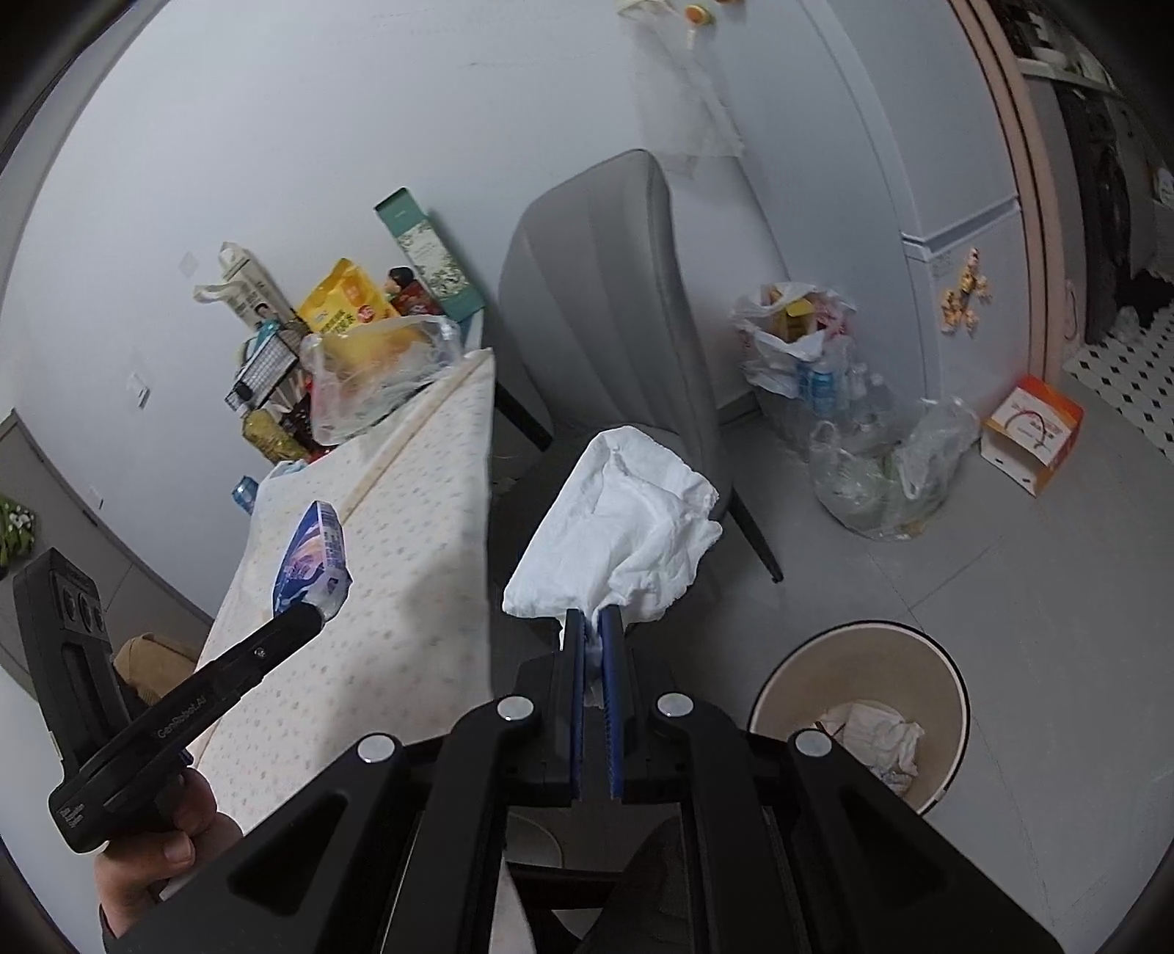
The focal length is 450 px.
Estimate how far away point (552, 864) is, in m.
0.740
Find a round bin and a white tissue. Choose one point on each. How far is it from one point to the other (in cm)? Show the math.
Round bin: at (890, 664), depth ≈ 42.3 cm
White tissue: at (625, 531), depth ≈ 13.3 cm
Difference in the image plane ≈ 39.4 cm
Depth difference = 42.3 - 13.3 = 29.0 cm
Straight-line distance = √(difference in the image plane² + depth difference²) = √(39.4² + 29.0²) = 48.9 cm
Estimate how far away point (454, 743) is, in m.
0.067
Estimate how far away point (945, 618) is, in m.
0.657
